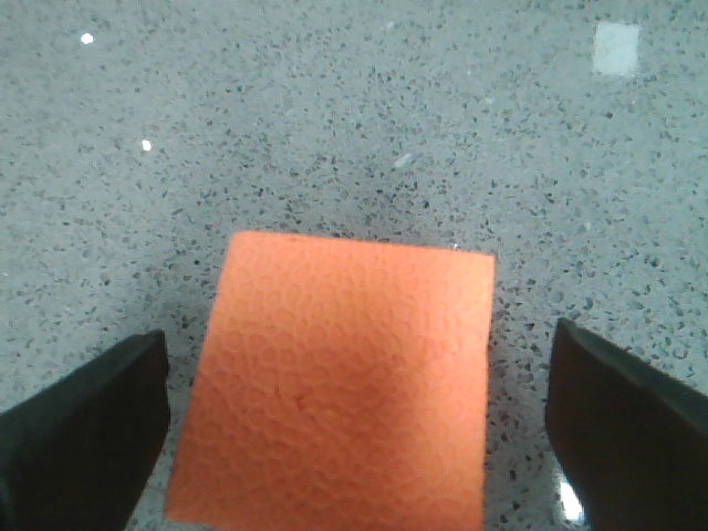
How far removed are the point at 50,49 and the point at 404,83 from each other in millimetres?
151

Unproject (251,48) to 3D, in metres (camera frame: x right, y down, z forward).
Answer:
(-0.042, -0.078, 0.221)

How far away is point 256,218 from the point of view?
0.630 ft

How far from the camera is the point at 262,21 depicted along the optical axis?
0.740 ft

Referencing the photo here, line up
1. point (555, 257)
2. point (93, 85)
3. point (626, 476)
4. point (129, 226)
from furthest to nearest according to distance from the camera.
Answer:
point (93, 85), point (129, 226), point (555, 257), point (626, 476)

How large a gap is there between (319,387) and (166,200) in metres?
0.118

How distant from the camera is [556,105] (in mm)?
196

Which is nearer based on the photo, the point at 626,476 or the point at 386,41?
the point at 626,476

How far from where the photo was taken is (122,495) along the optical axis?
83mm

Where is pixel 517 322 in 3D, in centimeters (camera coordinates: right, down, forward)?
(5.1, 2.5, 16.9)

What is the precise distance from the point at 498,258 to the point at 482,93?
6.5 centimetres

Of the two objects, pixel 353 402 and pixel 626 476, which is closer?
pixel 626 476

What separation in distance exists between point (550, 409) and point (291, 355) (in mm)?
51

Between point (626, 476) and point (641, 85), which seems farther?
point (641, 85)

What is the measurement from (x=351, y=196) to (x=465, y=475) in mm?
111

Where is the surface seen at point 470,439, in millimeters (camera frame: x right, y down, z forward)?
(22, 37, 101)

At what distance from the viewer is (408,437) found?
102mm

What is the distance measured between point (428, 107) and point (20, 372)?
0.167m

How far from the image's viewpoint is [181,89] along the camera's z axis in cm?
21.7

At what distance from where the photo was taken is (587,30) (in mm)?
207

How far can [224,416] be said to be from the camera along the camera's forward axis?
10.7cm

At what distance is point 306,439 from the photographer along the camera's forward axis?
0.104 meters

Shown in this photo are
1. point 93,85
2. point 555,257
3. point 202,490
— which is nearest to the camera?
point 202,490
